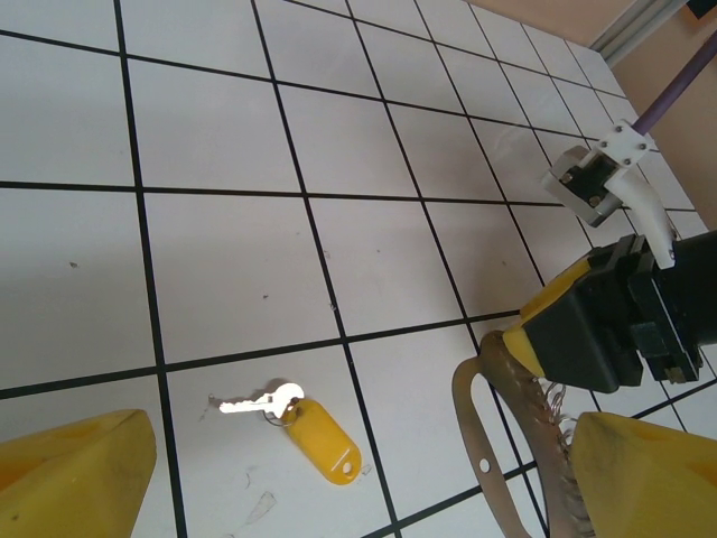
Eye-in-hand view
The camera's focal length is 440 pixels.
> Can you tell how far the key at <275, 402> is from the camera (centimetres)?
22.3 cm.
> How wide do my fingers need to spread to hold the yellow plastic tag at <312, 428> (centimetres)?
2.1 cm.
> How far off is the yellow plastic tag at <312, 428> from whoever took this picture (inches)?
8.7 in.
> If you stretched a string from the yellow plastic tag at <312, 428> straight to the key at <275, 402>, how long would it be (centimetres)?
2.3 cm.
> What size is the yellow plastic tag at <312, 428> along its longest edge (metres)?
0.048 m.
